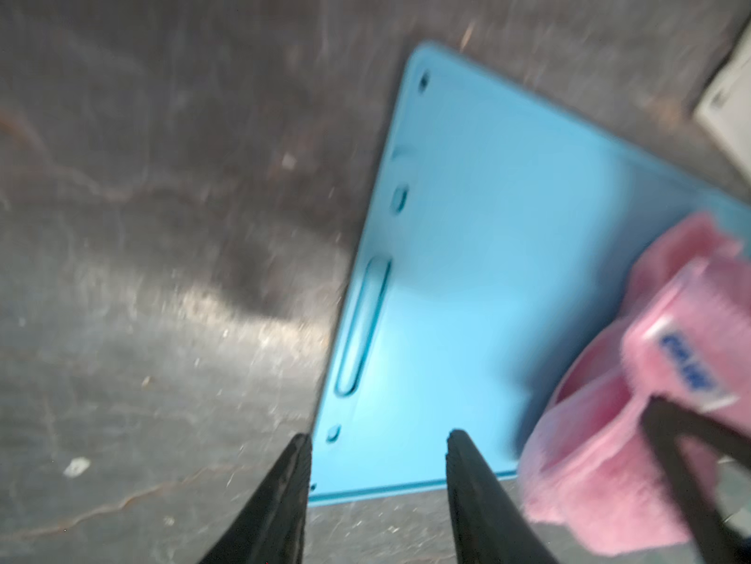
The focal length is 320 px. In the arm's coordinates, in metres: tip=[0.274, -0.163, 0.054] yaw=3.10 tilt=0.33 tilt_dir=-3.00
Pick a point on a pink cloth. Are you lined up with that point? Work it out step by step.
Pink cloth: pixel (712, 339)
Going straight down, the gripper lands at: (342, 362)
Offset right in the picture ≈ 0.128 m
Offset up in the picture ≈ 0.017 m
Picture right, in the arm's axes = (cos(yaw), sin(yaw)) = (cos(3.10), sin(3.10)) = (-0.999, 0.042)
Picture up, in the arm's axes = (-sin(yaw), cos(yaw)) = (-0.042, -0.999)
Move = offset right · picture right + offset up · picture up = 0.128 · (-0.999, 0.042) + 0.017 · (-0.042, -0.999) = (-0.129, -0.012) m
New position = tip + move = (0.274, -0.163) + (-0.129, -0.012) = (0.145, -0.175) m
Distance to move = √((-0.129)² + (-0.012)²) = 0.130 m
Lined up (within 0.02 m)? 0.130 ≥ 0.02, so no
